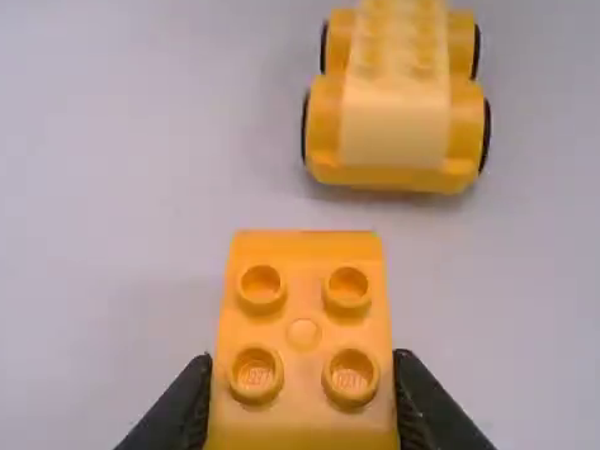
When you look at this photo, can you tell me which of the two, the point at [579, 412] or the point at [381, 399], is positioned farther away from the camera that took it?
The point at [579, 412] is more distant.
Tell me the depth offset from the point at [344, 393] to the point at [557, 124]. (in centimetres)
Around 10.7 centimetres deeper.
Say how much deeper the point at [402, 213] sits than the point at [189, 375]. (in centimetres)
8.3 centimetres.
